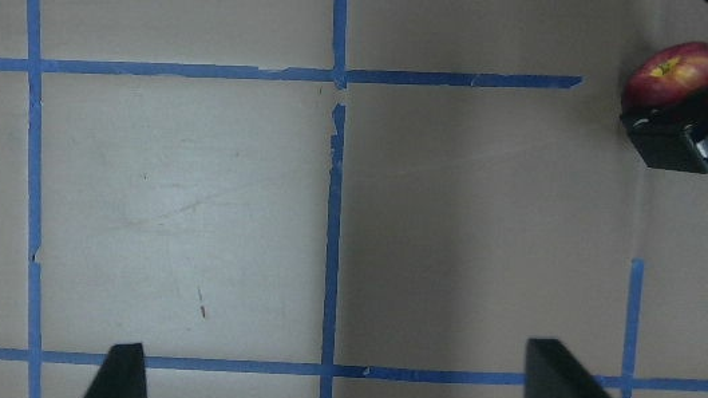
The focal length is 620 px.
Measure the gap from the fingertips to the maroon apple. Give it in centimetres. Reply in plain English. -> The gap from the gripper tips to the maroon apple is around 37.4 cm.
